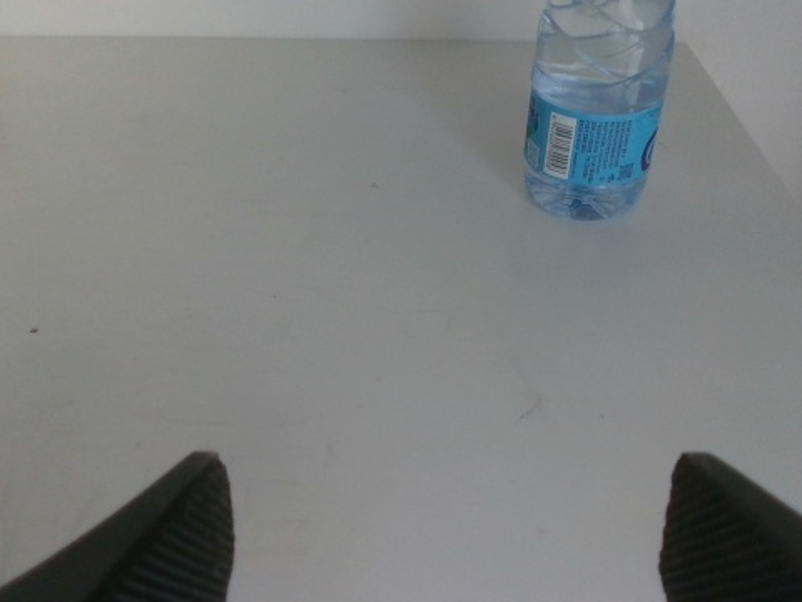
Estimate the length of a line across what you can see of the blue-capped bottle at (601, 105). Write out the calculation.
Real size ~ 6.1 cm
Edges: (532, 96), (660, 114)
Apparent size = sqrt((660 - 532)**2 + (114 - 96)**2) = 129 px
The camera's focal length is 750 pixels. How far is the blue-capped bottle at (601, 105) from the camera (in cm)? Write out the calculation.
Distance = focal length * real size / apparent size = 750 * 6.1 / 129 = 35.5 cm
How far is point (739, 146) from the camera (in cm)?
46.3
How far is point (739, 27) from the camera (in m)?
0.57
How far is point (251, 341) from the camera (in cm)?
32.4
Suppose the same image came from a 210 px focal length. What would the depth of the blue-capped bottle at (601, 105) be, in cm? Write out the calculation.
Distance = focal length * real size / apparent size = 210 * 6.1 / 129 = 9.9 cm
